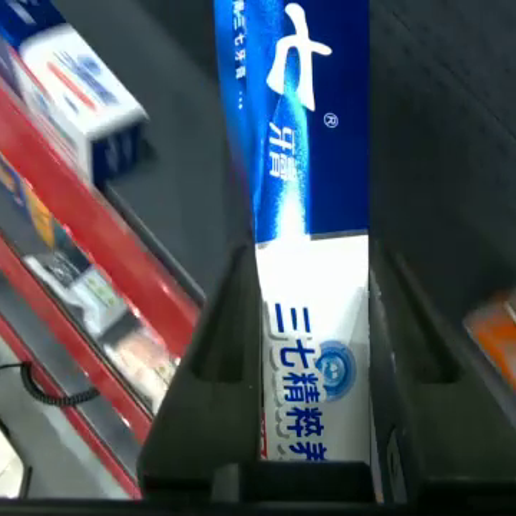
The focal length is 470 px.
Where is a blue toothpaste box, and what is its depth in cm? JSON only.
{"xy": [86, 112], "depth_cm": 26.3}
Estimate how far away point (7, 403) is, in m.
1.019
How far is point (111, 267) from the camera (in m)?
0.319
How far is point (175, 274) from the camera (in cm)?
30.2
